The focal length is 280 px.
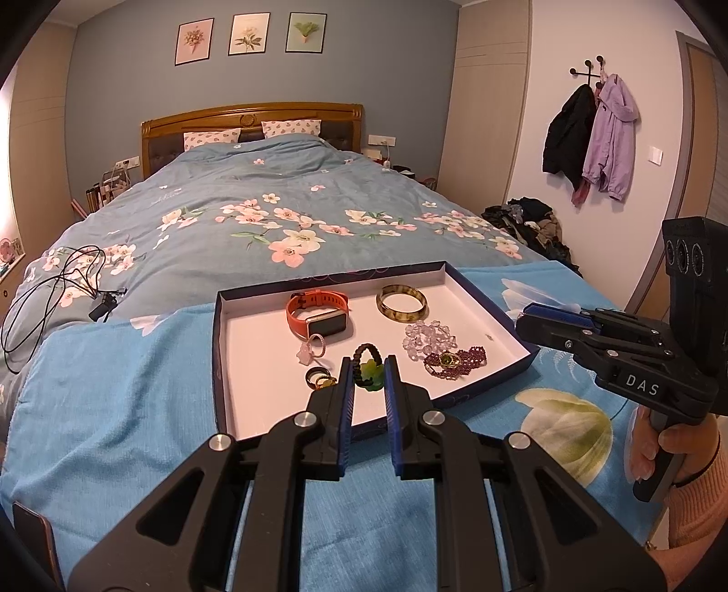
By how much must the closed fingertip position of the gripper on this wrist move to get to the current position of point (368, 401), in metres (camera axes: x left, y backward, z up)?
(-0.002, -0.093, -0.056)

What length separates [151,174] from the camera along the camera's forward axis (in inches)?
61.08

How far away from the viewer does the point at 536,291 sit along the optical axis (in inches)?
15.95

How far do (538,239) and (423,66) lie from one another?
1841 millimetres

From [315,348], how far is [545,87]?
2111 millimetres

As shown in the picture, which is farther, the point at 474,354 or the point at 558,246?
the point at 558,246

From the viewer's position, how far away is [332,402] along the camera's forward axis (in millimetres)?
91

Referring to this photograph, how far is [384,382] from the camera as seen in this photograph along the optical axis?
114 mm

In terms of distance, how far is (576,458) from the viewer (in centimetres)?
16.8

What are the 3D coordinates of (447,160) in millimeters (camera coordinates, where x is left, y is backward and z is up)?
(-761, -2384, 1269)

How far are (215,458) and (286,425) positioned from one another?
2.5 cm

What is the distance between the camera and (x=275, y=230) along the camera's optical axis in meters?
0.585

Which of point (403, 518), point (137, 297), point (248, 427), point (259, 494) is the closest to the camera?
point (259, 494)

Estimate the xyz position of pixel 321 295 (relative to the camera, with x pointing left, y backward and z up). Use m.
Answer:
(0.051, -0.314, -0.003)

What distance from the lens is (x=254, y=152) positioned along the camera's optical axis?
1.538m

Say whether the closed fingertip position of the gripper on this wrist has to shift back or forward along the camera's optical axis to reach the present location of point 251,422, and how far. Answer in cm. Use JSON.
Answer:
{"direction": "forward", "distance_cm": 6.1}

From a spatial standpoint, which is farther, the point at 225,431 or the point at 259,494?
the point at 225,431

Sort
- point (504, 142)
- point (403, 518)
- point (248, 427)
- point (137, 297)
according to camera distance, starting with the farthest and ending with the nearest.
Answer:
point (504, 142), point (137, 297), point (248, 427), point (403, 518)

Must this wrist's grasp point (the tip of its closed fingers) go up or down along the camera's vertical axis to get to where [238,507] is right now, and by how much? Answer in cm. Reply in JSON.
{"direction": "down", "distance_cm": 2.6}

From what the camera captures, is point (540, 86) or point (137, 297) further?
point (540, 86)

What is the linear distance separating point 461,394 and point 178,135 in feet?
7.655

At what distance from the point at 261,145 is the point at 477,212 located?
175.5 centimetres

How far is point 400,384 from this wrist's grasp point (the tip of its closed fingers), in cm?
3.3

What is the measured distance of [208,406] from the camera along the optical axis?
7.67 inches

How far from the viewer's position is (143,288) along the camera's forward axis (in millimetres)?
400

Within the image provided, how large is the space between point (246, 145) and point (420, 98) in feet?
5.140

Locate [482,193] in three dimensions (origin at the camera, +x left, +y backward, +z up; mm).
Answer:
(-946, -2052, 817)
